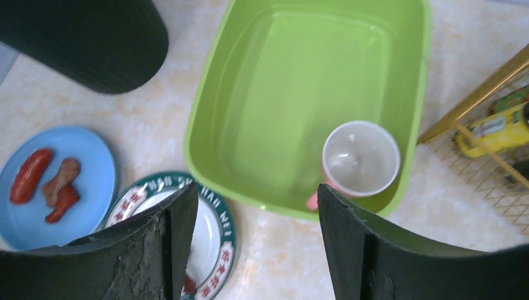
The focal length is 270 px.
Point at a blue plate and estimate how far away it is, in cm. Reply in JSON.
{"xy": [28, 234], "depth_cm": 40.7}
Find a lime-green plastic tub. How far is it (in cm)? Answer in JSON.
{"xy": [316, 62], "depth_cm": 44.2}
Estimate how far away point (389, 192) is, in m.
0.311
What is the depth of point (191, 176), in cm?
39.5
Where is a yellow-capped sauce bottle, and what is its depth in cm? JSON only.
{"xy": [502, 129], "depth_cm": 27.1}
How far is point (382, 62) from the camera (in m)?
0.429
